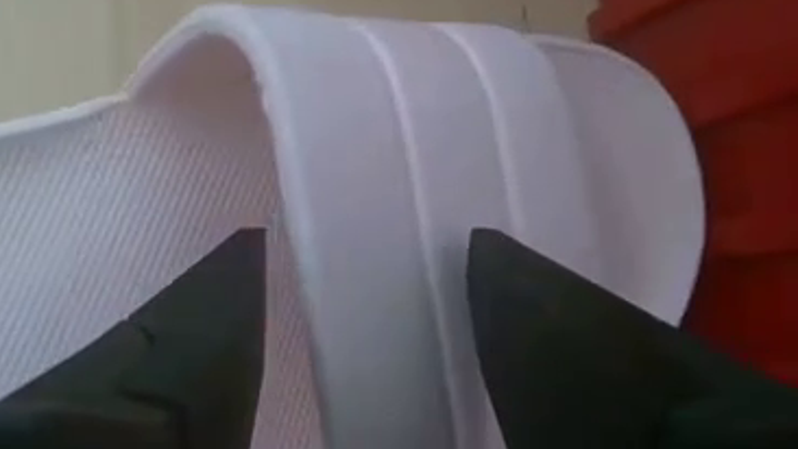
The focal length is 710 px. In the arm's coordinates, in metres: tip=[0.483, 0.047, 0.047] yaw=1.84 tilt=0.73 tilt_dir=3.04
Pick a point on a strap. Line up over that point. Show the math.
Strap: pixel (378, 199)
Going straight down, the gripper lands at: (378, 271)
Gap right in the picture ≈ -0.003 m
Gap up in the picture ≈ 0.009 m
Picture right, in the arm's axes = (cos(yaw), sin(yaw)) = (cos(1.84), sin(1.84)) = (-0.266, 0.964)
Picture up, in the arm's axes = (-sin(yaw), cos(yaw)) = (-0.964, -0.266)
Move = gap right × picture right + gap up × picture up = -0.003 × (-0.266, 0.964) + 0.009 × (-0.964, -0.266) = (-0.008, -0.005) m
Target = tip + move = (0.483, 0.047) + (-0.008, -0.005) = (0.475, 0.042) m
Distance to move = √((-0.008)² + (-0.005)²) = 0.009 m
Lined up before moving (within 0.02 m)? 0.009 < 0.02, so yes
